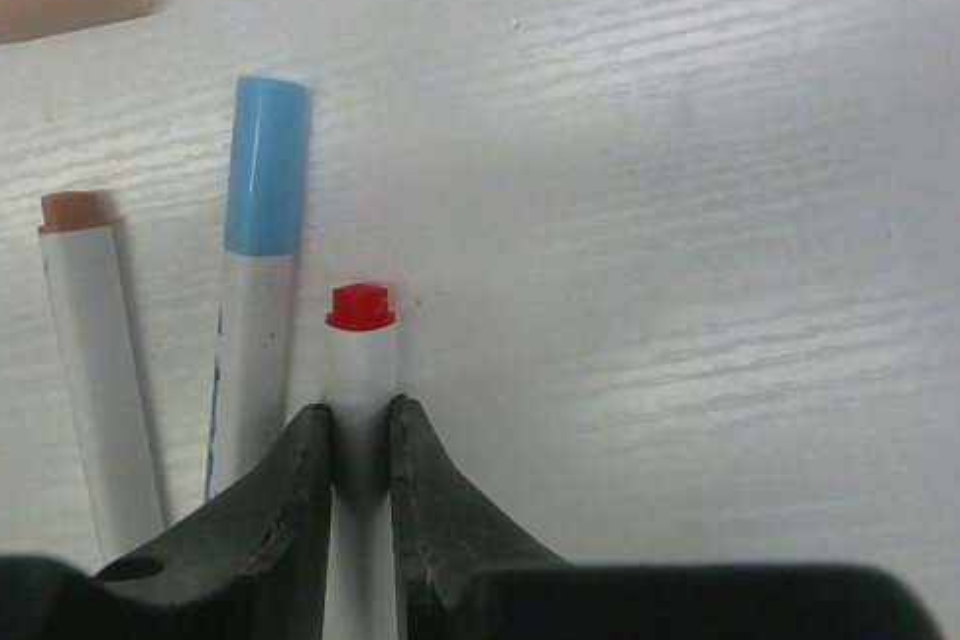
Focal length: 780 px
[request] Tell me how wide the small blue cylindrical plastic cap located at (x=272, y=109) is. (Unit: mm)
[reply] 13
